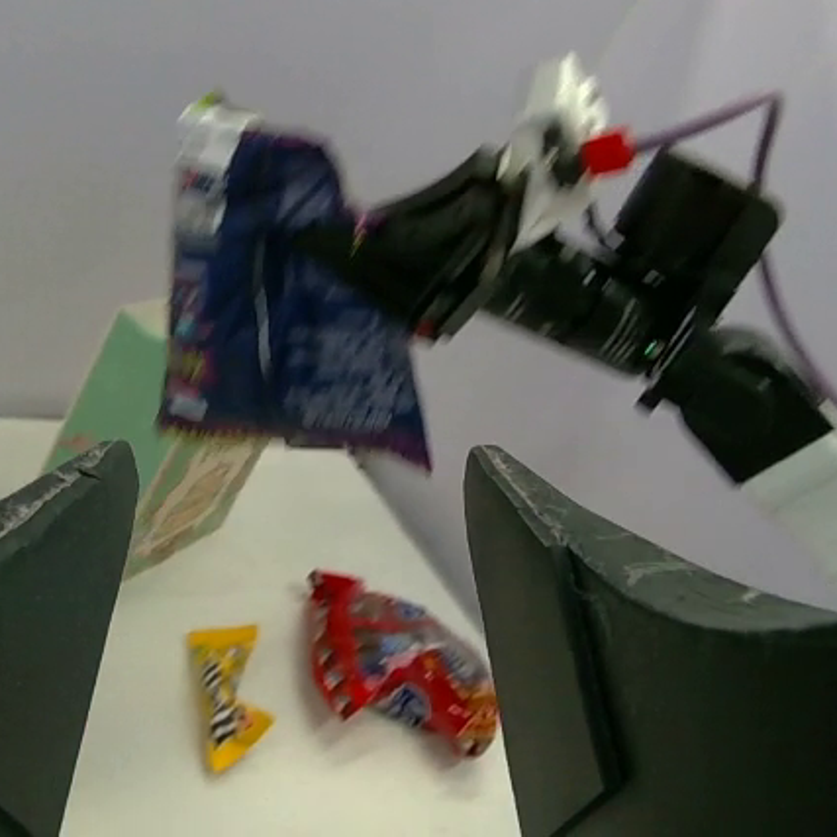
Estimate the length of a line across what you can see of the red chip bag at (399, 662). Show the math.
Real size ≈ 11.7 cm
Edge pixels: (384, 714), (418, 605)
Apparent size = √((418 − 384)² + (714 − 605)²) = 114 px
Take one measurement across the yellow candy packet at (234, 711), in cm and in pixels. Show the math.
Real size ≈ 11.9 cm
Edge pixels: (220, 630), (242, 756)
Apparent size = √((242 − 220)² + (756 − 630)²) = 128 px
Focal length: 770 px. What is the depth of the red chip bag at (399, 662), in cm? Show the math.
Distance from the camera = focal length × real size ÷ apparent size = 770 × 11.7 ÷ 114 = 79.0 cm
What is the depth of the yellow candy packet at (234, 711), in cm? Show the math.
Distance from the camera = focal length × real size ÷ apparent size = 770 × 11.9 ÷ 128 = 71.6 cm
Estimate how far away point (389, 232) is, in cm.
41.0
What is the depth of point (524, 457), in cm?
101.0
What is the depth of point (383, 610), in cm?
81.1
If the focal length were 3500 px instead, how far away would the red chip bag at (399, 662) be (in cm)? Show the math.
Distance from the camera = focal length × real size ÷ apparent size = 3500 × 11.7 ÷ 114 = 359.2 cm
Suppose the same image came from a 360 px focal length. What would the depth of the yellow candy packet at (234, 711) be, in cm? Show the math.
Distance from the camera = focal length × real size ÷ apparent size = 360 × 11.9 ÷ 128 = 33.5 cm
